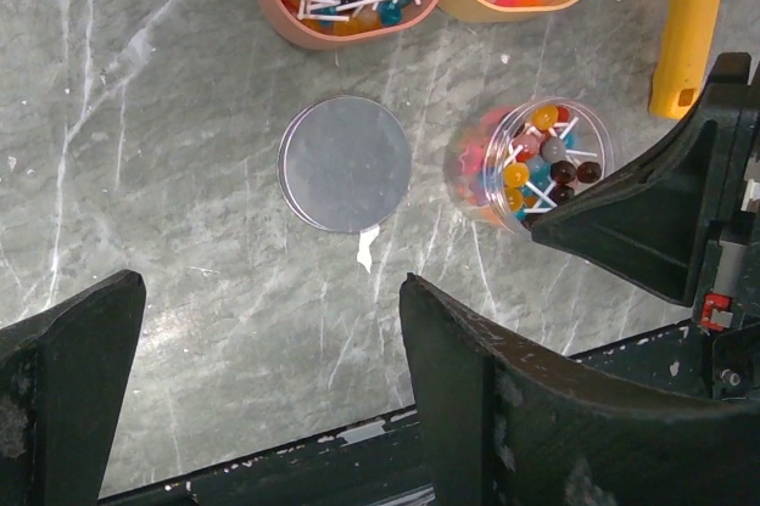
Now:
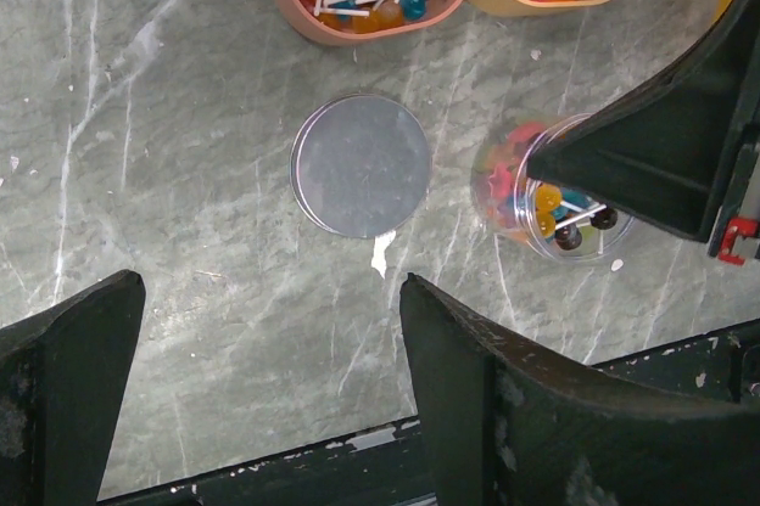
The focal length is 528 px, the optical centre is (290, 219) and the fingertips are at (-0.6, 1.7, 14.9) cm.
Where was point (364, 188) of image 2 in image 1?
[348, 184]
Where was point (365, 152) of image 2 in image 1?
[349, 150]
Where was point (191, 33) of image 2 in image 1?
[182, 39]
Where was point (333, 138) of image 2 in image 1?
[317, 137]
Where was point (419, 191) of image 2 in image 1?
[401, 187]
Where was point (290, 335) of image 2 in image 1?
[280, 329]
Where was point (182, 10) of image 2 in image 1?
[173, 17]
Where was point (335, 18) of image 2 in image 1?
[317, 24]
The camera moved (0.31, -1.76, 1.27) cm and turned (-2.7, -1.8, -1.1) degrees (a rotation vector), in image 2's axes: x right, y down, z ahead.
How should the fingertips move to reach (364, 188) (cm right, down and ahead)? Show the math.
Match in image 1: (348, 184)
Lens distortion: small
With the camera's turn undone = (348, 184) rotated by (2.7, 1.8, 1.1) degrees = (366, 160)
Parallax in y = 160 - 188 = -28 px
Pixels from centre = 160 - 219 = -59 px
Depth = (focal length · move down - pixels from centre · move ahead) / parallax = (528 · (-1.76) - (-59) · 1.27) / (-28) = (-929.28 - (-74.93)) / (-28) = -854.35 / (-28) = 30.5 cm
Right of the camera = (x - centre x) · depth / focal length = (364 - 290) · 30.5 / 528 = 4.3 cm
Down from the camera = (y - centre y) · depth / focal length = (188 - 219) · 30.5 / 528 = -1.8 cm
From the fingertips = (right, down, depth) - fingertips = (4.3, -1.8, 30.5) - (-0.6, 1.7, 14.9) = (4.9, -3.5, 15.6) cm
If I closed now, would that point be between the fingertips? no
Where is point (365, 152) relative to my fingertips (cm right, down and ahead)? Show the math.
Match in image 1: (349, 150)
Lens distortion: small
With the camera's turn undone = (349, 150) rotated by (2.7, 1.8, 1.1) degrees = (368, 126)
Parallax in y = 126 - 152 = -26 px
Pixels from centre = 126 - 219 = -93 px
Depth = (focal length · move down - pixels from centre · move ahead) / parallax = (528 · (-1.76) - (-93) · 1.27) / (-26) = (-929.28 - (-118.11)) / (-26) = -811.17 / (-26) = 31.2 cm
Right of the camera = (x - centre x) · depth / focal length = (365 - 290) · 31.2 / 528 = 4.4 cm
Down from the camera = (y - centre y) · depth / focal length = (152 - 219) · 31.2 / 528 = -4.0 cm
From the fingertips = (right, down, depth) - fingertips = (4.4, -4.0, 31.2) - (-0.6, 1.7, 14.9) = (5.0, -5.7, 16.3) cm
If I closed now, would that point be between the fingertips? no
